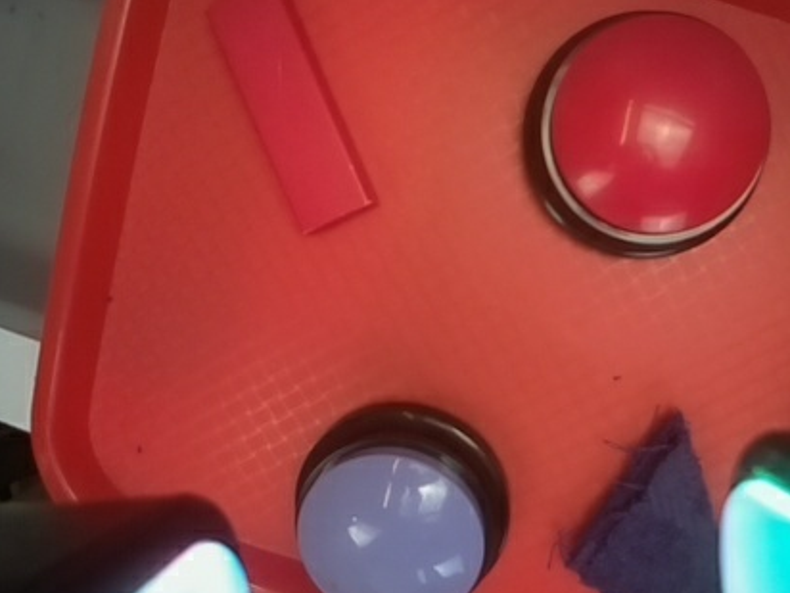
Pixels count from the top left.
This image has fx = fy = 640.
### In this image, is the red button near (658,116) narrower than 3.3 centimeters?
no

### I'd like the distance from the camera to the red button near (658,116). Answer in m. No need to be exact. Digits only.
0.19

